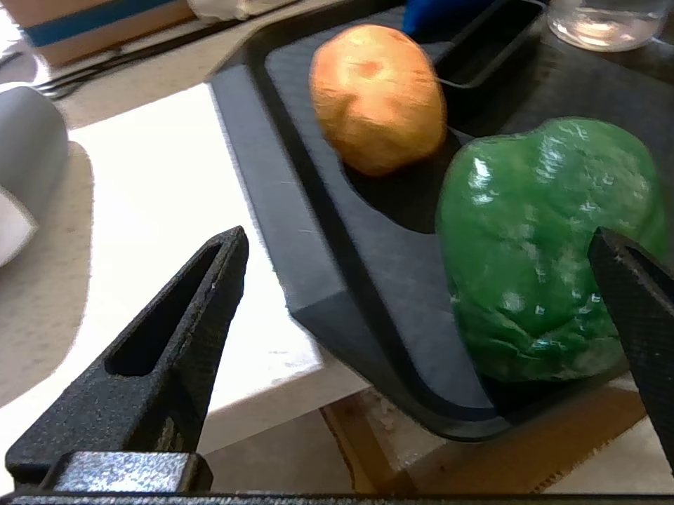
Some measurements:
closest to cam between pixel (233, 356) and pixel (139, 294)?
A) pixel (233, 356)
B) pixel (139, 294)
Answer: A) pixel (233, 356)
Pixel (605, 337) and pixel (467, 330): how much farther off is the second one? (Unit: inches) A rough figure will do.
Answer: 1 inch.
Please tell me whether pixel (663, 339) or pixel (610, 256) is farther from the camera.
A) pixel (663, 339)
B) pixel (610, 256)
Answer: B) pixel (610, 256)
Find the distance between pixel (644, 315) and the camera.
A) 6 inches
B) 3 inches
Answer: B) 3 inches
Not the pixel distance, the real one: how far is pixel (610, 256) from pixel (663, 339)?
A) 1 inch
B) 5 inches
C) 2 inches
Answer: A) 1 inch
